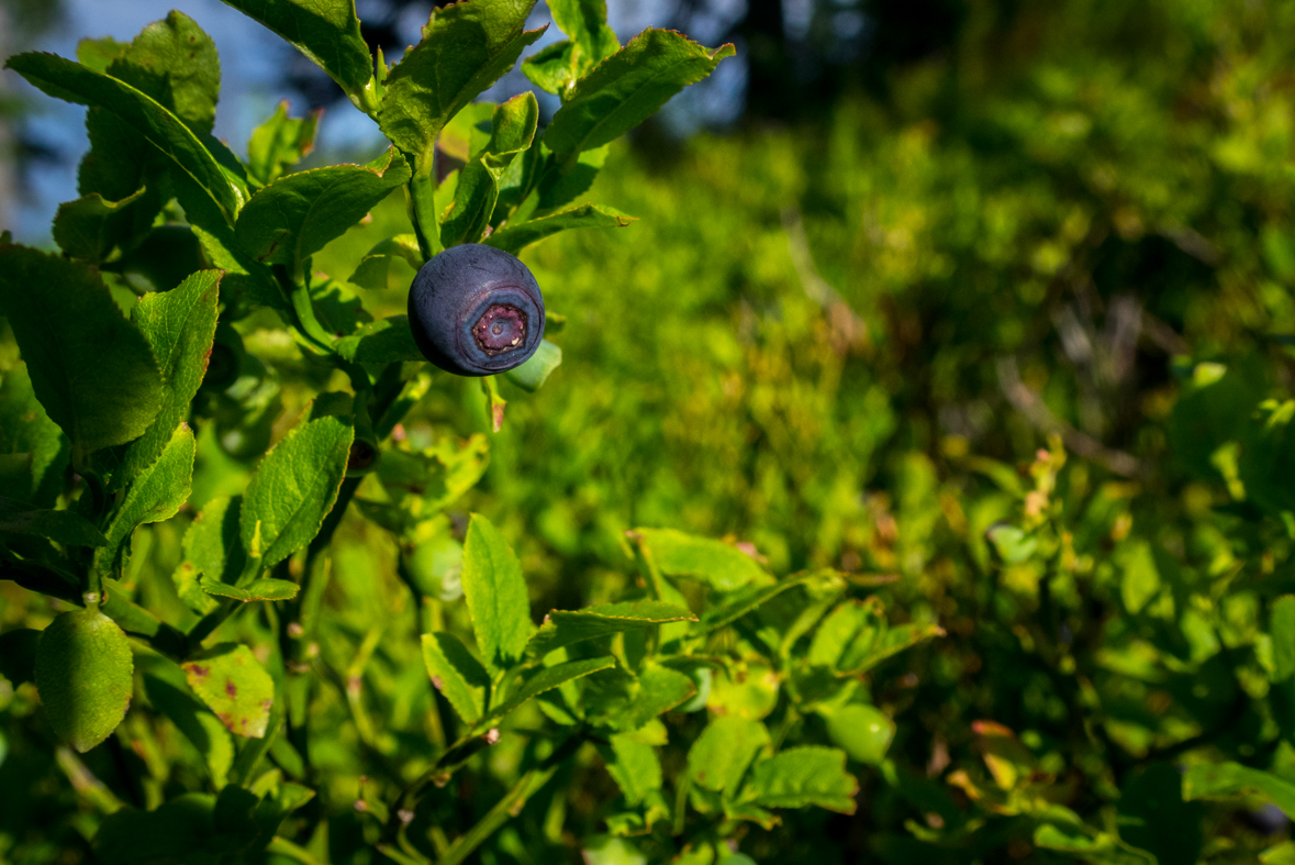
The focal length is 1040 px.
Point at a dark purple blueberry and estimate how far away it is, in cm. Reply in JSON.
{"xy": [476, 311], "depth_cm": 5.7}
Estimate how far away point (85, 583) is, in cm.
6.1
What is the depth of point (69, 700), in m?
0.058
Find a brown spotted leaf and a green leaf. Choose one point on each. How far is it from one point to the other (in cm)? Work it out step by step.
Brown spotted leaf: pixel (233, 688), depth ≈ 6.7 cm
Green leaf: pixel (175, 356), depth ≈ 5.8 cm
Offset in the image plane ≈ 2.1 cm
Depth offset = 6.7 - 5.8 = 0.9 cm
Straight-line distance = √(offset in the image plane² + depth offset²) = √(2.1² + 0.9²) = 2.3 cm
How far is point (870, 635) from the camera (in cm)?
8.6
